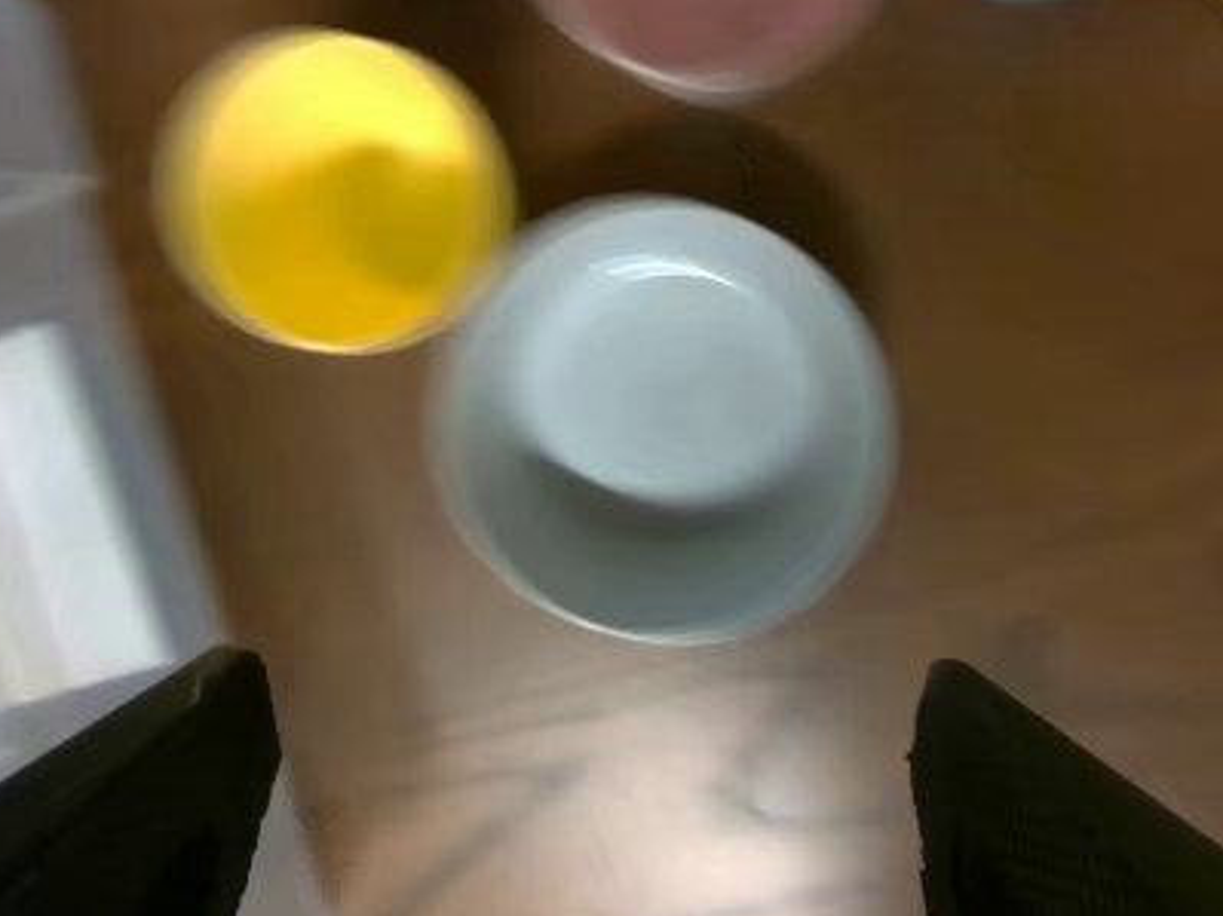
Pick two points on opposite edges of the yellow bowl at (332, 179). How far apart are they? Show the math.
Physical size ≈ 7.5 cm
Edge pixels: (288, 345), (377, 45)
Size in the image = √((377 - 288)² + (345 - 45)²) = 313 px
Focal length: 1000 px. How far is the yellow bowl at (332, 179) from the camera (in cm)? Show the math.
Distance = focal length × physical size / size in the image = 1000 × 7.5 / 313 = 24.0 cm
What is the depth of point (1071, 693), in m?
0.305
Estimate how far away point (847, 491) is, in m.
0.305
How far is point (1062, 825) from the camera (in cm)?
6.7
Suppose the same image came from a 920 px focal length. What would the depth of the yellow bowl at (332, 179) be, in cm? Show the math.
Distance = focal length × physical size / size in the image = 920 × 7.5 / 313 = 22.0 cm
